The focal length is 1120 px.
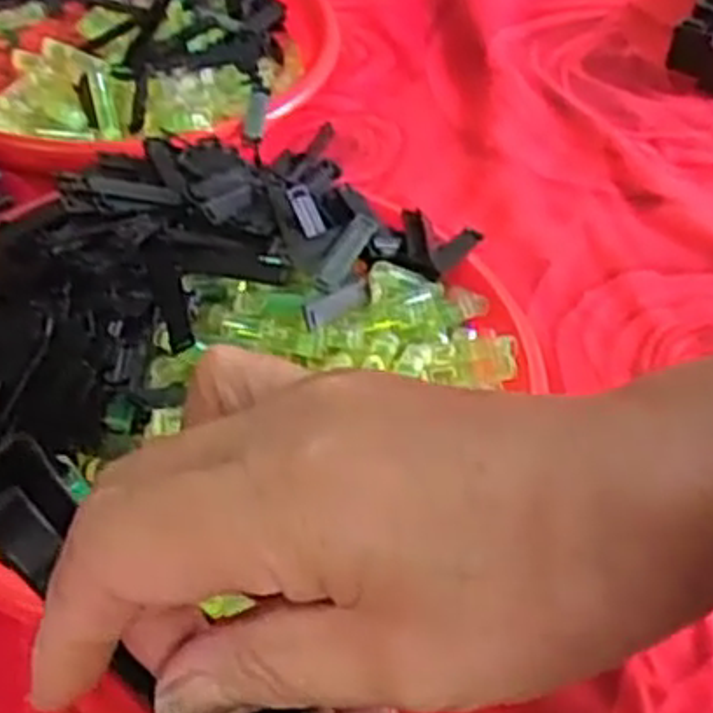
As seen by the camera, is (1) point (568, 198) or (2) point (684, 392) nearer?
(2) point (684, 392)

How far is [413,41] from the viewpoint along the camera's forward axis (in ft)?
2.21

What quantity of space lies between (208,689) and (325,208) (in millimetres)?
273

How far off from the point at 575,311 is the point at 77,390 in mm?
235

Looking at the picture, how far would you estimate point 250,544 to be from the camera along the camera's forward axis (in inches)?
7.83

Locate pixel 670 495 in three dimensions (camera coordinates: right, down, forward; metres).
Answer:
(0.060, 0.027, 0.215)

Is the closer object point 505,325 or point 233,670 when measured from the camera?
point 233,670

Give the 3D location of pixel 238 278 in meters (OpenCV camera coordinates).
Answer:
(-0.047, -0.031, 0.444)

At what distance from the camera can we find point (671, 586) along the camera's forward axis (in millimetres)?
210

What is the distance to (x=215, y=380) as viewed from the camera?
0.26m

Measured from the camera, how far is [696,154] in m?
0.63

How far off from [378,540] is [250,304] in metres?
0.25

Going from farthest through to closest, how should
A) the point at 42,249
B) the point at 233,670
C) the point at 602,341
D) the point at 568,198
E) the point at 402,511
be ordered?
1. the point at 568,198
2. the point at 602,341
3. the point at 42,249
4. the point at 233,670
5. the point at 402,511

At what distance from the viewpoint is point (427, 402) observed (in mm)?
223

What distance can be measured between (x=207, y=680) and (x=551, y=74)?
1.729 ft

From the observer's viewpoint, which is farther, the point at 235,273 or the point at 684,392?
the point at 235,273

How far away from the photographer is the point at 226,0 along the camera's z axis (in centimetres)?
64.4

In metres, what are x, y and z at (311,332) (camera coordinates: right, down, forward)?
(-0.017, -0.009, 0.434)

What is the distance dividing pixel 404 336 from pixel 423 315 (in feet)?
0.04

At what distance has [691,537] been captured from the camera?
21.1 centimetres

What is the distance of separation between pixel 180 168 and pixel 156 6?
20.6cm

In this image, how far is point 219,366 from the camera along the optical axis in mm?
258

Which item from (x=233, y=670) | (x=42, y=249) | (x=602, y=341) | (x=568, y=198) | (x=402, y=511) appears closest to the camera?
(x=402, y=511)
